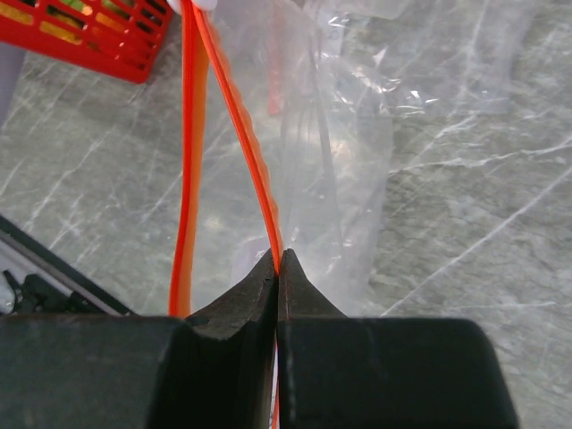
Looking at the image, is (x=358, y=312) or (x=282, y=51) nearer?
(x=358, y=312)

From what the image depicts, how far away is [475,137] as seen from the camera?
348mm

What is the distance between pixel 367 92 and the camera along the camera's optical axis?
379 mm

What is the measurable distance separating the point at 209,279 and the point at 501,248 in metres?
0.328

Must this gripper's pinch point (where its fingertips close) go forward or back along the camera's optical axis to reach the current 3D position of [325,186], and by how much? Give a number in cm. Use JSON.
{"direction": "forward", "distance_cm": 24.5}

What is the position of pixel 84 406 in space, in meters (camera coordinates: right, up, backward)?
(-0.018, -0.016, -0.029)

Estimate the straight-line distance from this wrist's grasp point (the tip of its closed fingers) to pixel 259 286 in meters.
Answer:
0.049

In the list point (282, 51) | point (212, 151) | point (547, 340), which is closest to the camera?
point (547, 340)

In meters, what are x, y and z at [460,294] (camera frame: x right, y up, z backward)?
(0.170, -0.083, -0.354)

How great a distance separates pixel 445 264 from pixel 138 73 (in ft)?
1.391

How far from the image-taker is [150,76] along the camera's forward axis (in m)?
0.463

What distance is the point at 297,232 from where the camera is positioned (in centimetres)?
40.4

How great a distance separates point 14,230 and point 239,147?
0.406 m

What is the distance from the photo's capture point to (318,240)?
397 millimetres

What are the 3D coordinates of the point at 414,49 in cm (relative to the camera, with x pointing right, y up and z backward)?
(12.7, 17.0, -36.5)

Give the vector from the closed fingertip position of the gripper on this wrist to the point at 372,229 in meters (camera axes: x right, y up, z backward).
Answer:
(0.091, 0.000, -0.230)

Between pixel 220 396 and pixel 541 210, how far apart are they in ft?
1.228

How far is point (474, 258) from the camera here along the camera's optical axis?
0.349 meters

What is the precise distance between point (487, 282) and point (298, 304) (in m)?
0.326

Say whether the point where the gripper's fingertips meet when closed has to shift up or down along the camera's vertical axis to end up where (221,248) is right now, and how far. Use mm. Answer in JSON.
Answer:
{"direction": "down", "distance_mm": 26}

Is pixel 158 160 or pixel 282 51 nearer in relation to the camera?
pixel 282 51

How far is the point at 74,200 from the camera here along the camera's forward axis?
50.7 cm

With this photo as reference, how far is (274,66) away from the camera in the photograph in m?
0.413

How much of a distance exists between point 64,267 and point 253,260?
30.6 centimetres

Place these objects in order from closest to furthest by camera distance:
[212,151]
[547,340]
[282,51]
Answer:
[547,340]
[282,51]
[212,151]

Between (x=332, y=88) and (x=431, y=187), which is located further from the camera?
(x=332, y=88)

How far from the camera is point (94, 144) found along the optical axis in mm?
494
